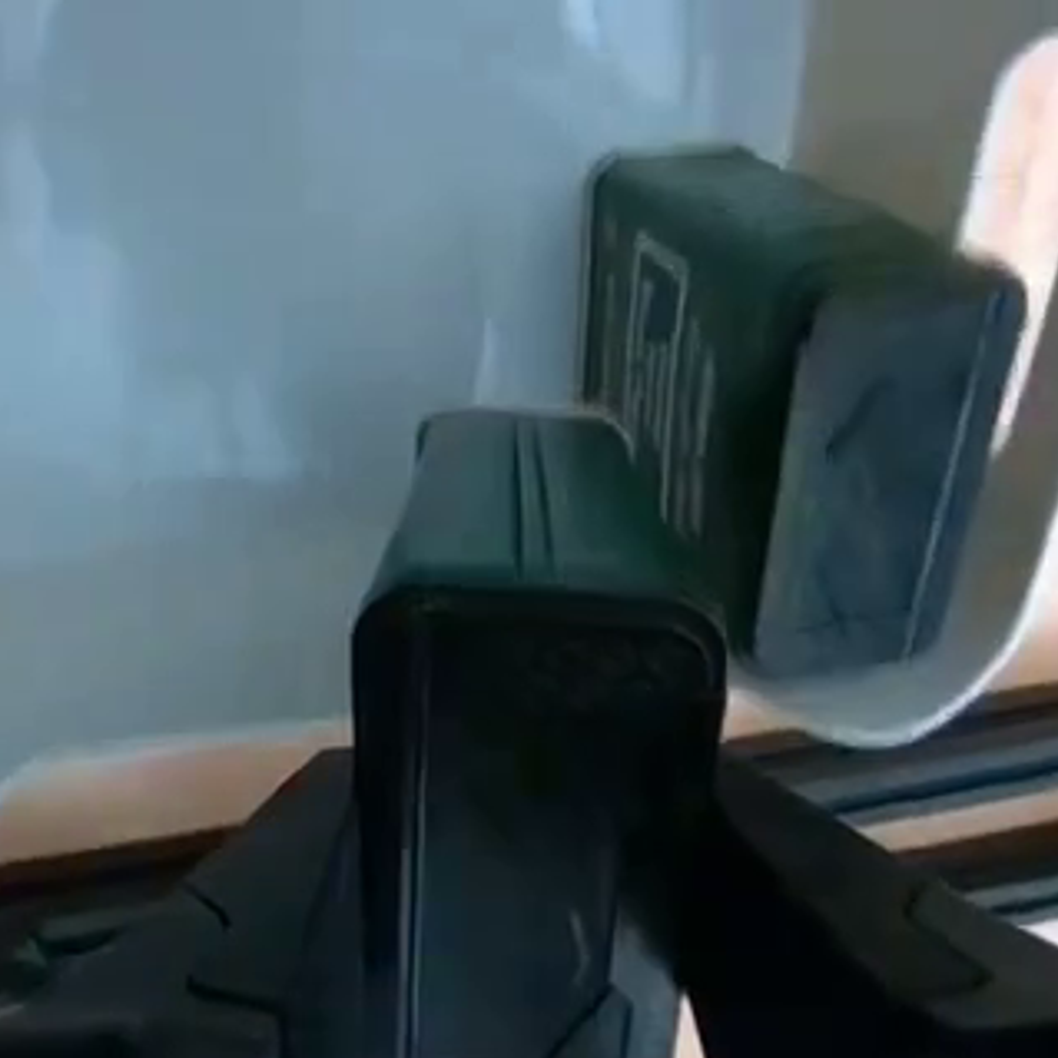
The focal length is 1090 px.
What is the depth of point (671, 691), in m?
0.084
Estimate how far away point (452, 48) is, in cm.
18.1
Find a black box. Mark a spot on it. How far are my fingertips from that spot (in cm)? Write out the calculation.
Where the fingertips would meet: pixel (519, 780), depth ≈ 10.9 cm
Black box: pixel (532, 781), depth ≈ 8.7 cm
Forward = object depth - fingertip depth = 8.7 - 10.9 = -2.2 cm
Right of the fingertips ≈ -0.1 cm
Down from the fingertips ≈ -0.4 cm
Distance = √(forward² + right² + down²) = √((-2.2)² + (-0.1)² + (-0.4)²) = 2.2 cm
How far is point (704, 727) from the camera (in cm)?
8.6
